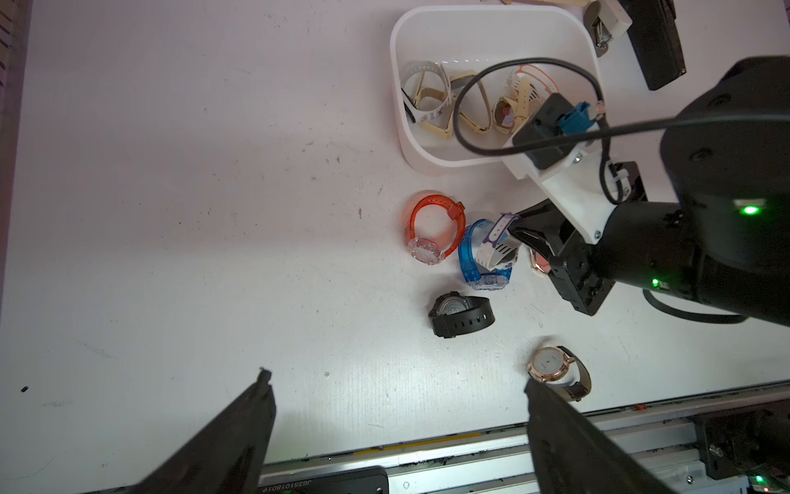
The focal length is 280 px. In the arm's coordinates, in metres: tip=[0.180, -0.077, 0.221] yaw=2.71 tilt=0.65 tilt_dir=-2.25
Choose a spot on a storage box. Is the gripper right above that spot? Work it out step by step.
Storage box: at (400, 108)
Where the gripper would land: (360, 323)
Gap right in the picture ≈ 0.032 m
Gap up in the picture ≈ 0.201 m
Picture right, in the arm's axes = (cos(yaw), sin(yaw)) = (cos(2.71), sin(2.71)) = (-0.908, 0.418)
Picture up, in the arm's axes = (-sin(yaw), cos(yaw)) = (-0.418, -0.908)
Move = gap right × picture right + gap up × picture up = 0.032 × (-0.908, 0.418) + 0.201 × (-0.418, -0.908) = (-0.113, -0.169) m
New position = tip + move = (0.180, -0.077) + (-0.113, -0.169) = (0.067, -0.246) m
Distance to move = √((-0.113)² + (-0.169)²) = 0.203 m
Lined up (within 0.02 m)? 0.203 ≥ 0.02, so no
